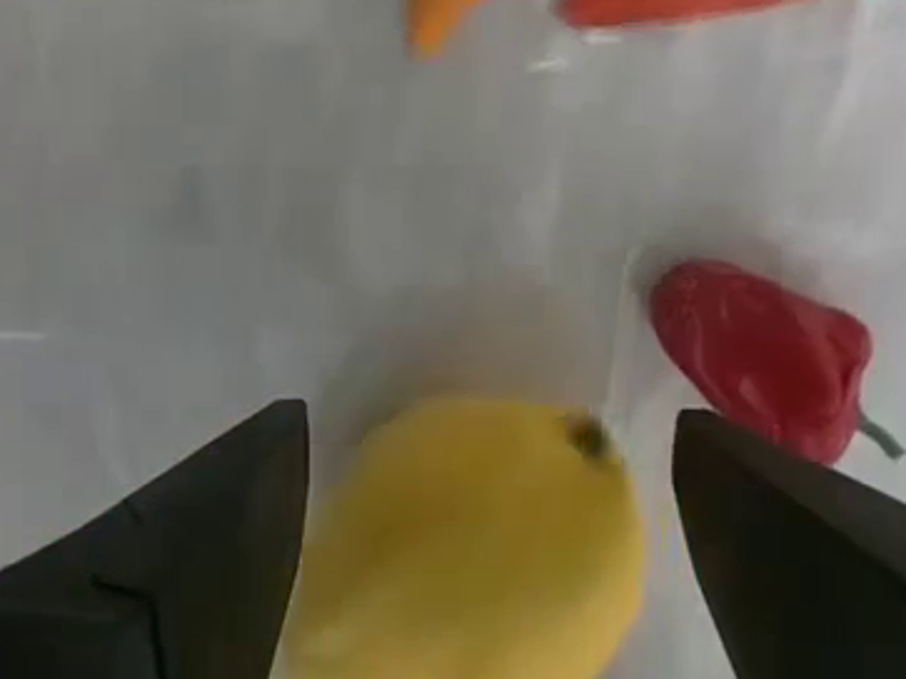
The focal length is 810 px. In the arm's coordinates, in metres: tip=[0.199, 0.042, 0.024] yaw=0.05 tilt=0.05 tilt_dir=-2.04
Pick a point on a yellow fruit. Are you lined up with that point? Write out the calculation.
Yellow fruit: pixel (477, 570)
Going straight down, the gripper lands at: (500, 383)
Gap right in the picture ≈ -0.004 m
Gap up in the picture ≈ -0.017 m
Picture right, in the arm's axes = (cos(yaw), sin(yaw)) = (cos(0.05), sin(0.05)) = (0.999, 0.050)
Picture up, in the arm's axes = (-sin(yaw), cos(yaw)) = (-0.050, 0.999)
Move = gap right × picture right + gap up × picture up = -0.004 × (0.999, 0.050) + (-0.017) × (-0.050, 0.999) = (-0.003, -0.017) m
New position = tip + move = (0.199, 0.042) + (-0.003, -0.017) = (0.196, 0.025) m
Distance to move = √((-0.003)² + (-0.017)²) = 0.017 m
Lined up (within 0.02 m)? 0.017 < 0.02, so yes
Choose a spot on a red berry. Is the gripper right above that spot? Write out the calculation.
Red berry: pixel (772, 358)
Going straight down, the gripper lands at: (500, 383)
Gap right in the picture ≈ 0.039 m
Gap up in the picture ≈ 0.006 m
Picture right, in the arm's axes = (cos(yaw), sin(yaw)) = (cos(0.05), sin(0.05)) = (0.999, 0.050)
Picture up, in the arm's axes = (-sin(yaw), cos(yaw)) = (-0.050, 0.999)
Move = gap right × picture right + gap up × picture up = 0.039 × (0.999, 0.050) + 0.006 × (-0.050, 0.999) = (0.039, 0.008) m
New position = tip + move = (0.199, 0.042) + (0.039, 0.008) = (0.238, 0.050) m
Distance to move = √(0.039² + 0.008²) = 0.040 m
Lined up (within 0.02 m)? 0.040 ≥ 0.02, so no
